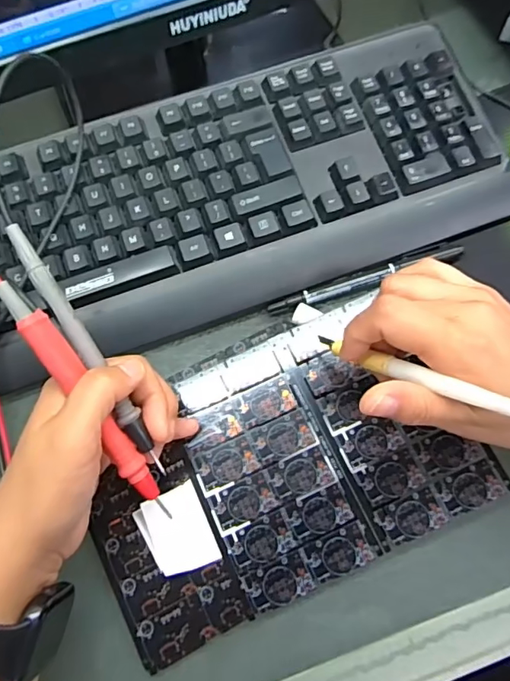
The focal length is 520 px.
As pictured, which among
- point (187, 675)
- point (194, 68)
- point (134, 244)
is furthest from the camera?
point (194, 68)

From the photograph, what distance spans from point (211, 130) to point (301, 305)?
136 mm

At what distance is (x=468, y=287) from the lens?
0.28 meters

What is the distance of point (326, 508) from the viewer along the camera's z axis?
304 mm

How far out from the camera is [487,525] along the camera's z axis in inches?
12.22

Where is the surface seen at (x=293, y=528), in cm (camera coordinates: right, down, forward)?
(2.2, 10.8, 30.1)

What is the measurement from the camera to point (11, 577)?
0.750 feet

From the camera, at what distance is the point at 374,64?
0.38 metres

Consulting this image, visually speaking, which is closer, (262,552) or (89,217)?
(262,552)

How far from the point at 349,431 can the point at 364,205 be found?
151mm

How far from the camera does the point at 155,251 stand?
336mm

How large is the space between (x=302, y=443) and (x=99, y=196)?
0.21 meters

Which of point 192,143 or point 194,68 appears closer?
point 192,143

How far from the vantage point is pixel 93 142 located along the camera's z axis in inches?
13.84

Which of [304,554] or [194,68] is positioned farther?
[194,68]

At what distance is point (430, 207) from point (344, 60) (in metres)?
0.13

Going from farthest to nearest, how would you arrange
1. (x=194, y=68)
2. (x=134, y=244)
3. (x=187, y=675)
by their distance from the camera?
(x=194, y=68)
(x=134, y=244)
(x=187, y=675)

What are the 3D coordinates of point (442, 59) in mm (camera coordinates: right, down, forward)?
(135, -203, 378)

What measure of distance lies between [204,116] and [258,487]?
0.824ft

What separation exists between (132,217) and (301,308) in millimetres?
127

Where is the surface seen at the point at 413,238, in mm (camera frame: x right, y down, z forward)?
(109, -70, 360)

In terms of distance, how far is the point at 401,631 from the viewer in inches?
11.72

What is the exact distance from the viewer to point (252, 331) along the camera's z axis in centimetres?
34.7
